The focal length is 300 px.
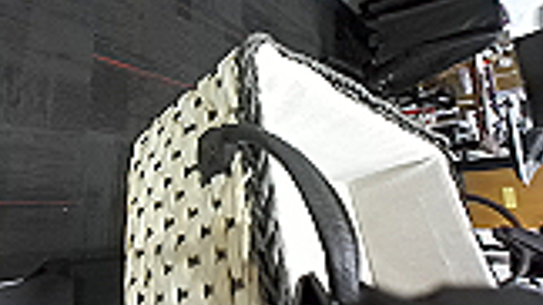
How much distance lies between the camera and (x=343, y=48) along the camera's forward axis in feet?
7.455

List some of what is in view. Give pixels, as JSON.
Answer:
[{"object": "woven basket", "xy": [243, 202]}]

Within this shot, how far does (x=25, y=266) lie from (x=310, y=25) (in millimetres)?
1854

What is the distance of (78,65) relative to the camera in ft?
2.870

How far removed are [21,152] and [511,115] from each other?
2886 mm

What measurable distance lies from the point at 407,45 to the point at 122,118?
55.28 inches

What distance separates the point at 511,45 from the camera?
2.065m

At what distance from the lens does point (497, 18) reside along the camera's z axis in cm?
137.5

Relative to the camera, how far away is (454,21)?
146.6 cm

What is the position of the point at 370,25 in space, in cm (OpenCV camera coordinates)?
(75.6, -97.5, 232.5)

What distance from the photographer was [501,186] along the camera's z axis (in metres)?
4.532

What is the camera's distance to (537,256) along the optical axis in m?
0.373

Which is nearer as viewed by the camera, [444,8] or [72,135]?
[72,135]

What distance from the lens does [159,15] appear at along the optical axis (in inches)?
43.76

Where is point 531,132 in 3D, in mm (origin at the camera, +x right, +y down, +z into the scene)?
(2113, -163, 2461)

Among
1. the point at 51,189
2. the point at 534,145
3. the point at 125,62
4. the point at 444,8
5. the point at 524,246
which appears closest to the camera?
the point at 524,246

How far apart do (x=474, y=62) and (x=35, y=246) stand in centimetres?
217.7

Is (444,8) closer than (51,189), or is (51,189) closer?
(51,189)
